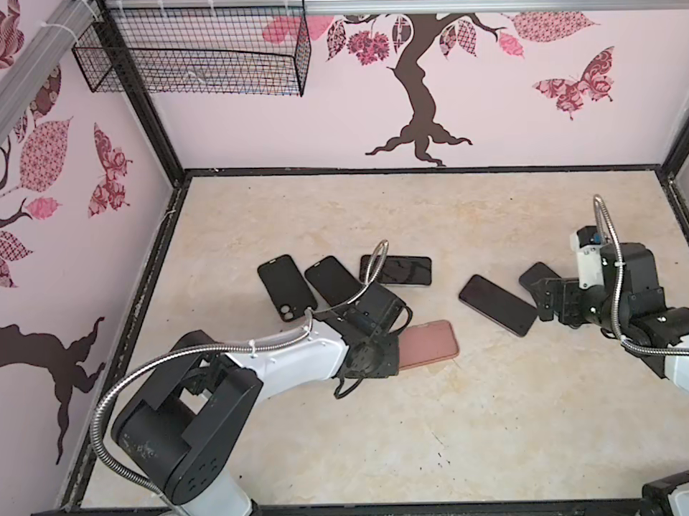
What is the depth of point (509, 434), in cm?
85.4
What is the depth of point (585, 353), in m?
0.94
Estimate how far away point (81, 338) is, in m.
0.91
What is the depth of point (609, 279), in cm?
68.5
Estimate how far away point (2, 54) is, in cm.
73.3
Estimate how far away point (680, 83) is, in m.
1.16
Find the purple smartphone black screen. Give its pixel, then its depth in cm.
(501, 304), 101.7 cm
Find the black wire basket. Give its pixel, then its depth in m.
(158, 37), 0.968 m
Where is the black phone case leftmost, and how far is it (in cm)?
(283, 282), 103.5 cm
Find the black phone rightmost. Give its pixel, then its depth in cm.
(537, 272), 105.3 cm
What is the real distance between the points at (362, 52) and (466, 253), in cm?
46.4
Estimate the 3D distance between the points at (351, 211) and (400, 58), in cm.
34.6
